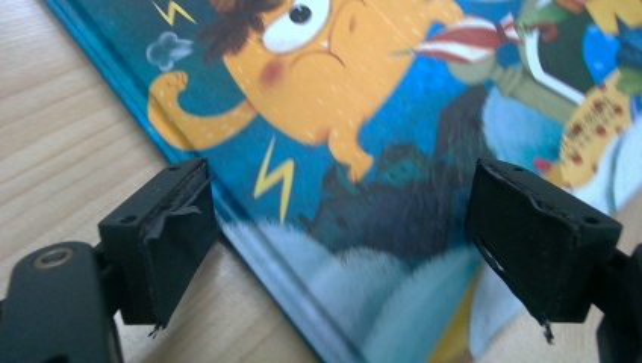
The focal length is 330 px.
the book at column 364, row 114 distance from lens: 11 cm
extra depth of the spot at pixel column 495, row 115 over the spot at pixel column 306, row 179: 2 cm
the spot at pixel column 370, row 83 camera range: 12 cm
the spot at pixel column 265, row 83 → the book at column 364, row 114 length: 4 cm
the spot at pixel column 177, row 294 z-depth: 7 cm
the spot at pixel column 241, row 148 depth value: 10 cm
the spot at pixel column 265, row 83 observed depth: 11 cm
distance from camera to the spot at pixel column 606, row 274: 6 cm
